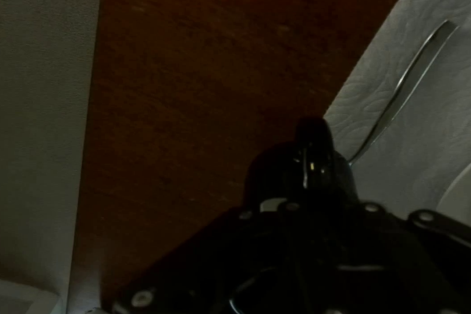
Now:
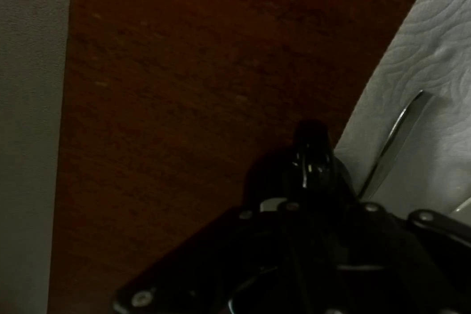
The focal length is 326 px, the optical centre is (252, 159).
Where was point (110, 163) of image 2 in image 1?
[142, 97]
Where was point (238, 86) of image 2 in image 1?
[280, 15]
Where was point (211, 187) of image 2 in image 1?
[244, 124]
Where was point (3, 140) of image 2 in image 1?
[5, 93]
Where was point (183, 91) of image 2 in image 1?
[223, 19]
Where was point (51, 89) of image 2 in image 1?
[53, 40]
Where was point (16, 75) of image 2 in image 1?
[16, 24]
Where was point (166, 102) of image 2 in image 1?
[205, 32]
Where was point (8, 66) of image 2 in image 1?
[7, 14]
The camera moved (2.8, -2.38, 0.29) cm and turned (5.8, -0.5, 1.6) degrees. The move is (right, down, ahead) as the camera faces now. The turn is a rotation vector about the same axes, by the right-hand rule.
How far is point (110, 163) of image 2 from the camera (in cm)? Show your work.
Same point in image 1: (142, 97)
Lens distortion: small
Without the rotation = (142, 97) rotated by (-5.8, 0.5, -1.6) degrees = (145, 134)
Disparity in x = 145 - 110 = 35 px
Pixels from centre = 145 - 252 = -107 px
Depth = (focal length * move right - pixels from centre * move ahead) / disparity = (326 * 2.8 - (-107) * 0.29) / 35 = (912.8 - (-31.03)) / 35 = 943.83 / 35 = 27.0 cm
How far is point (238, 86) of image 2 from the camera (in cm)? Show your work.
Same point in image 1: (280, 15)
Lens distortion: small
Without the rotation = (280, 15) rotated by (-5.8, 0.5, -1.6) degrees = (278, 52)
Disparity in x = 278 - 238 = 40 px
Pixels from centre = 278 - 252 = 26 px
Depth = (focal length * move right - pixels from centre * move ahead) / disparity = (326 * 2.8 - 26 * 0.29) / 40 = (912.8 - 7.54) / 40 = 905.26 / 40 = 22.6 cm
